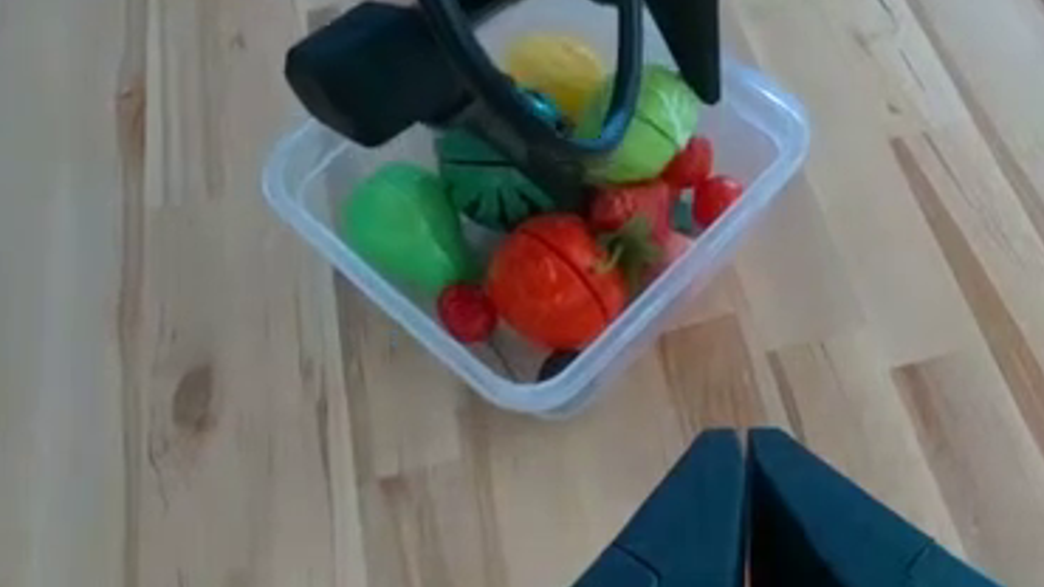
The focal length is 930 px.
The physical width of the produce at column 399, row 218 comes out to 4.3cm.
Edge to edge, the red tomato at column 554, row 283 spans 4.4cm.
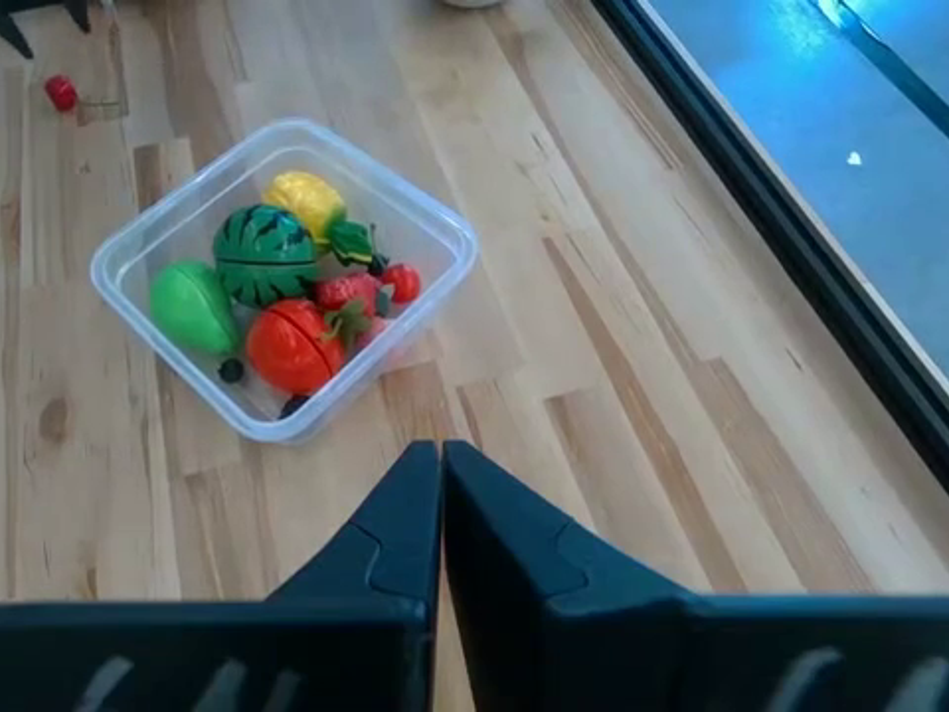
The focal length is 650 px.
The physical width of the green pear-like fruit at column 194, row 317 comes out to 4.8cm.
Edge to edge, the striped green melon at column 263, row 246 spans 5.8cm.
